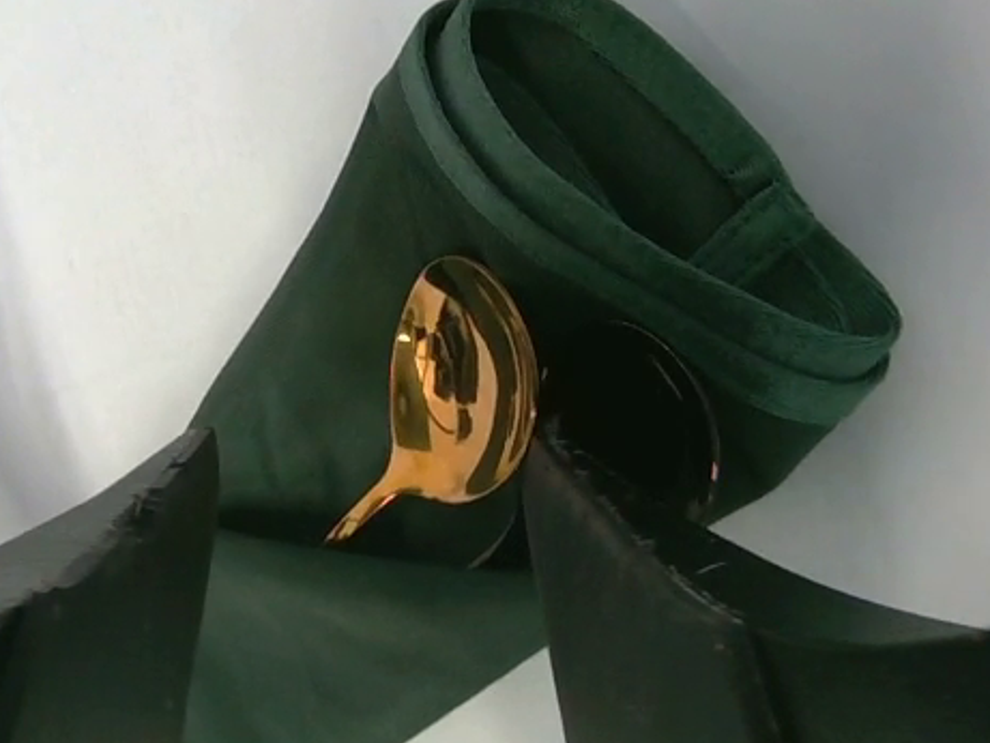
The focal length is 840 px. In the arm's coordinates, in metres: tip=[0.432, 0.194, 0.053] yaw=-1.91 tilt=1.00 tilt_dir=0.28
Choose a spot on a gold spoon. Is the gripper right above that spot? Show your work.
Gold spoon: pixel (464, 376)
Where the gripper would land: (412, 439)
Error right in the picture ≈ 0.014 m
Error up in the picture ≈ 0.014 m
Picture right, in the arm's axes = (cos(yaw), sin(yaw)) = (cos(-1.91), sin(-1.91)) = (-0.333, -0.943)
Picture up, in the arm's axes = (-sin(yaw), cos(yaw)) = (0.943, -0.333)
Move = error right × picture right + error up × picture up = 0.014 × (-0.333, -0.943) + 0.014 × (0.943, -0.333) = (0.009, -0.018) m
Target = tip + move = (0.432, 0.194) + (0.009, -0.018) = (0.441, 0.176) m
Distance to move = √(0.009² + (-0.018)²) = 0.02012 m
Lined up (within 0.02 m)? 0.02012 ≥ 0.02, so no
